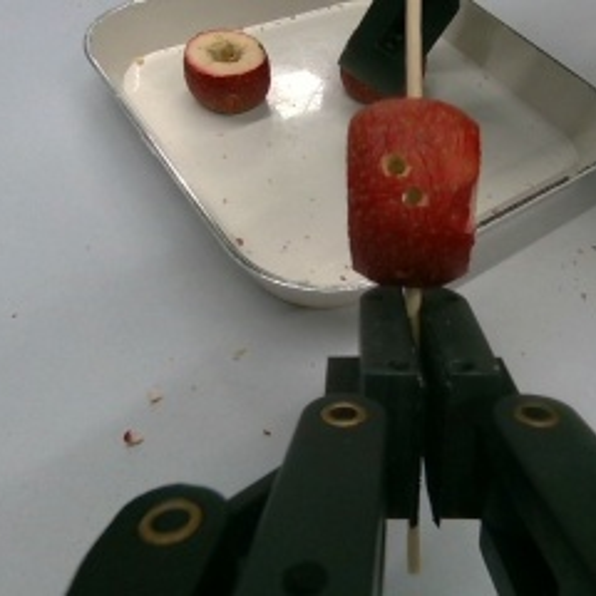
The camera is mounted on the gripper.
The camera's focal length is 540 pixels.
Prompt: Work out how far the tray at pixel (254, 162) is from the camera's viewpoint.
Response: Roughly 17.8 centimeters.

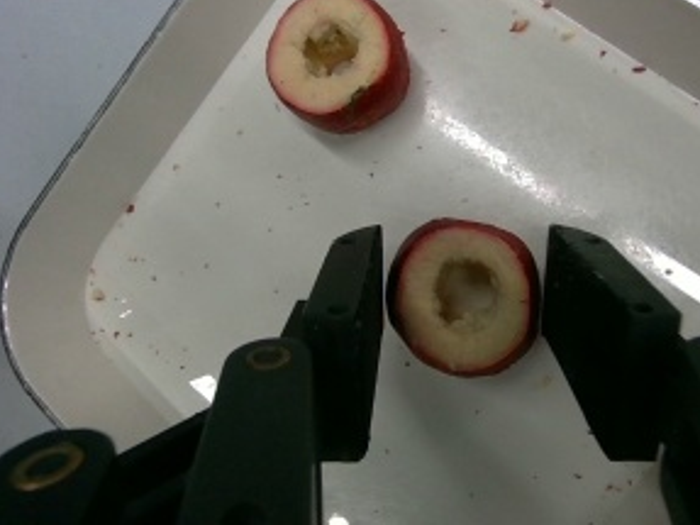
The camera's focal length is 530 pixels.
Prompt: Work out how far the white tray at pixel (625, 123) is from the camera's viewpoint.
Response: Roughly 11.3 centimeters.

